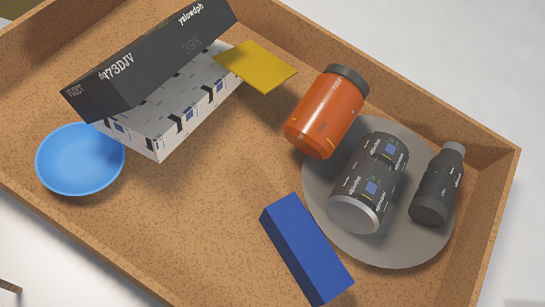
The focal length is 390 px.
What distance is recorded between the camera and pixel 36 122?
1.555 feet

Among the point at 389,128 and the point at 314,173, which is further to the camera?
the point at 389,128

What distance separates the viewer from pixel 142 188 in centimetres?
46.3

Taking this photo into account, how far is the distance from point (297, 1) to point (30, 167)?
481mm

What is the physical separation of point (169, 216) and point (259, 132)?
0.164 metres

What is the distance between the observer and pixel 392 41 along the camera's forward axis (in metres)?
0.673

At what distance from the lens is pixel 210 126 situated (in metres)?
0.520

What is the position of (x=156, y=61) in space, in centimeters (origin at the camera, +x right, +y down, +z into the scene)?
(-11.1, -8.7, 37.0)

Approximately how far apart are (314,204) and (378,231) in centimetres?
9.1

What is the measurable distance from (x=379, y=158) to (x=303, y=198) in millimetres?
108

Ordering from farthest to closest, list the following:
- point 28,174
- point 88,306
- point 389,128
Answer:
1. point 389,128
2. point 28,174
3. point 88,306

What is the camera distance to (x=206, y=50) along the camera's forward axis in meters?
0.516

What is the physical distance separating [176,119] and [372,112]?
303 millimetres

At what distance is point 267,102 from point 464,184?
12.13 inches

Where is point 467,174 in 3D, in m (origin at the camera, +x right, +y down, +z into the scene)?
(0.286, 0.031, 0.570)

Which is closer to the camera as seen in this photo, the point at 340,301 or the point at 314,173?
the point at 340,301

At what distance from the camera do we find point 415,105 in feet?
1.801

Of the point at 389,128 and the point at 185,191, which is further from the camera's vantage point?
the point at 389,128

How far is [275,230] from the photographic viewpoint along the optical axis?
1.438ft

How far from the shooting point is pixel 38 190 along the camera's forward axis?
438 millimetres

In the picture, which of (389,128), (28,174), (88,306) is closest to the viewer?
(88,306)

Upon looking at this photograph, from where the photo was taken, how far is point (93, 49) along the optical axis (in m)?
0.538

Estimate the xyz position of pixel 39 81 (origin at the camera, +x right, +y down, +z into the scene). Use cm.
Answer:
(-29.9, -9.3, 50.0)
